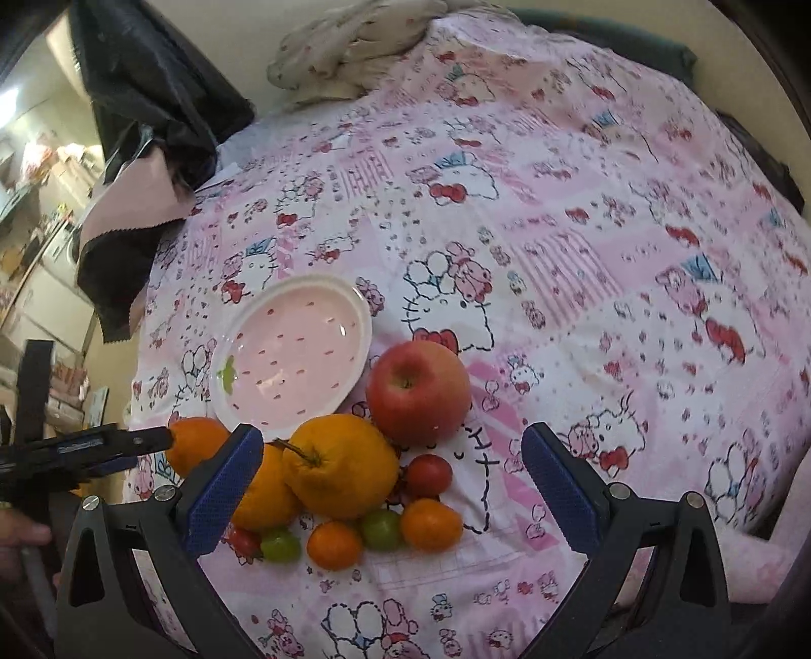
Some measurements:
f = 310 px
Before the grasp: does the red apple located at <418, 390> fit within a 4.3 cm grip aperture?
No.
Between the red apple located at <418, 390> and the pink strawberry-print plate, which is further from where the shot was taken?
The pink strawberry-print plate.
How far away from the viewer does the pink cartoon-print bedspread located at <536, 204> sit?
32.4 cm.
